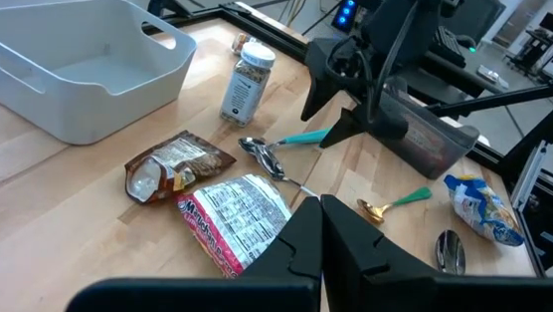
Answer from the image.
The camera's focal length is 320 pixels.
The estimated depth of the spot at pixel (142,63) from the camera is 18.3 in.
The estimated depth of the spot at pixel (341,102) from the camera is 25.5 in.
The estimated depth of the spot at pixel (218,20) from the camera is 28.5 in.
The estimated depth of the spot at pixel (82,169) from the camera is 12.4 in.
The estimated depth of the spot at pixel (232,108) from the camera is 17.7 in.
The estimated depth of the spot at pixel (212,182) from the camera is 14.3 in.
